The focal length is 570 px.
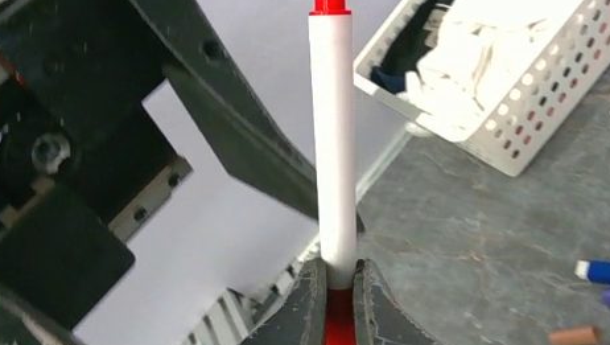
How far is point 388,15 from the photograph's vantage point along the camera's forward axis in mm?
629

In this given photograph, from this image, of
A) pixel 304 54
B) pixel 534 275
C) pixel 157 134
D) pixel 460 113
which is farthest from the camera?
pixel 304 54

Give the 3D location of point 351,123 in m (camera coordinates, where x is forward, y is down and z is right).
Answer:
(0.134, -0.011, 0.011)

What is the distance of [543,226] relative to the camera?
43.4cm

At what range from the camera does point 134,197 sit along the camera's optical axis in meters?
0.233

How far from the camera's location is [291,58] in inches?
24.02

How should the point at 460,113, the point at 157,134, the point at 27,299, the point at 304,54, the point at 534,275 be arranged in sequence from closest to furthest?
the point at 27,299 → the point at 157,134 → the point at 534,275 → the point at 460,113 → the point at 304,54

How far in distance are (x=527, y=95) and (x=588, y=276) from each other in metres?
0.146

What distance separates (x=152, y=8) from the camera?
0.188 m

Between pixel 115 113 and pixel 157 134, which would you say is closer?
pixel 115 113

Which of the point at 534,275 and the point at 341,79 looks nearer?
the point at 341,79

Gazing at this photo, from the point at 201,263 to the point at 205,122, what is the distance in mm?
481

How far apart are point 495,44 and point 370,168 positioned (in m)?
0.204

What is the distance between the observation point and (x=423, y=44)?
561 millimetres

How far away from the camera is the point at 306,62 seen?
24.33 inches

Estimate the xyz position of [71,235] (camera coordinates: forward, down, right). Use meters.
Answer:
(0.207, 0.023, -0.082)

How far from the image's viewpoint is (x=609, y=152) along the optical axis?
16.76 inches

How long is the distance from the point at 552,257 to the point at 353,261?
32.8 cm

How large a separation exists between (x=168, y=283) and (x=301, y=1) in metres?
0.347

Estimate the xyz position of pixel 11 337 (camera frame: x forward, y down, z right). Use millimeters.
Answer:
(163, 47, -82)

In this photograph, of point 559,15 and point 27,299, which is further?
point 559,15

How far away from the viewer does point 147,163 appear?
0.234 meters

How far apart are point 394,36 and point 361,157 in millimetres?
132
